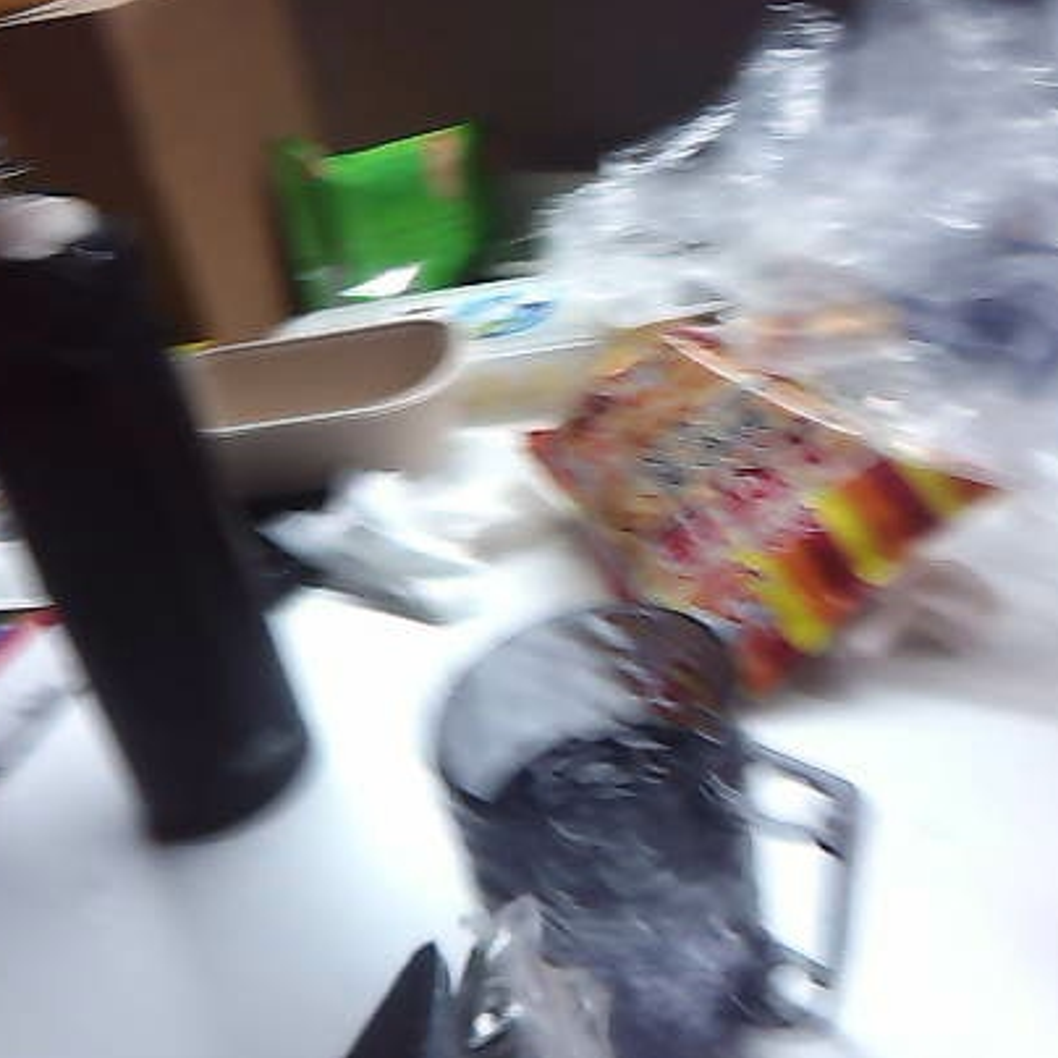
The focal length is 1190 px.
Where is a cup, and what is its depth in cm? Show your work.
Position in the image: (601, 776)
Endpoints: (505, 642), (812, 1020)
Span in the image = sqrt((812 - 505)^2 + (1020 - 642)^2) = 487 px
Real span ≈ 12.5 cm
Distance = focal length * real span / span in the image = 1190 * 12.5 / 487 = 30.5 cm
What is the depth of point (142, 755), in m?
0.392
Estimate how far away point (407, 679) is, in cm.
46.6
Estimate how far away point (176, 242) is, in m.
0.673
